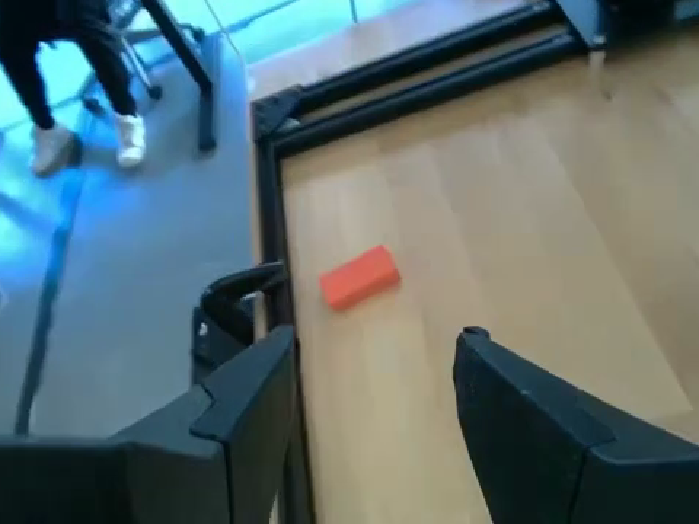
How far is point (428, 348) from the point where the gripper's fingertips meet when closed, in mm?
247

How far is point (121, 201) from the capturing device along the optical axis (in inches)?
71.75

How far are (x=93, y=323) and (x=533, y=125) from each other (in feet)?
5.100

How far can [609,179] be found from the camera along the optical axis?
37.3 centimetres

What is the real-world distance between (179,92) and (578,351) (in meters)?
2.149

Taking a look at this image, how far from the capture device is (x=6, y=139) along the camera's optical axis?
234.4cm

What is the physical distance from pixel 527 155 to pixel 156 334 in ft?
4.328

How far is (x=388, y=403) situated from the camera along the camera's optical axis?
13.23 inches

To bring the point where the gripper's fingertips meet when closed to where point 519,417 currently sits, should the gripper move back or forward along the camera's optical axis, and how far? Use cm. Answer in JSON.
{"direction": "back", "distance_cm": 3.6}

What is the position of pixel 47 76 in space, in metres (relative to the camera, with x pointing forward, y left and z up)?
(2.457, 1.623, 0.997)

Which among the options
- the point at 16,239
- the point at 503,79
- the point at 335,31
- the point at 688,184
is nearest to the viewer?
the point at 688,184

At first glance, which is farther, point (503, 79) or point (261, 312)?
point (503, 79)

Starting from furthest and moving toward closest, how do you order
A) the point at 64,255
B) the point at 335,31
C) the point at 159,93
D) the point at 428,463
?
the point at 159,93
the point at 64,255
the point at 335,31
the point at 428,463

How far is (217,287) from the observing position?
0.384 meters

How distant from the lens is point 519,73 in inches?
17.68

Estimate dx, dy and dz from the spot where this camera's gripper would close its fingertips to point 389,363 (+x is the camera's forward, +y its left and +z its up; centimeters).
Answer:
(24.1, -2.3, -5.5)

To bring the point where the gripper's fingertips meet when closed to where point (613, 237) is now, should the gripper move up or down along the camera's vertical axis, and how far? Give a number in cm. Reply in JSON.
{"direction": "up", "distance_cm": 3.8}

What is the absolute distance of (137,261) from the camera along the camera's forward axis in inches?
64.25

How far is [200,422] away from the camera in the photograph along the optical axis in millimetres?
62

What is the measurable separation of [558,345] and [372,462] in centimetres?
14.9

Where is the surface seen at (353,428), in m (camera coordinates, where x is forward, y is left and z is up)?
(0.334, -0.002, -0.119)

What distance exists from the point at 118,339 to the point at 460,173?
1388 mm

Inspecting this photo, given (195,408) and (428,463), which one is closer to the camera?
(195,408)

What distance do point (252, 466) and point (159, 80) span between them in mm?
2456

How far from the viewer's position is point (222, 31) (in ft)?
7.268

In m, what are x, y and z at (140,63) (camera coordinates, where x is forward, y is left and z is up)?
(2.160, 0.976, 0.928)

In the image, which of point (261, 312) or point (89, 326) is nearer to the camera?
point (261, 312)
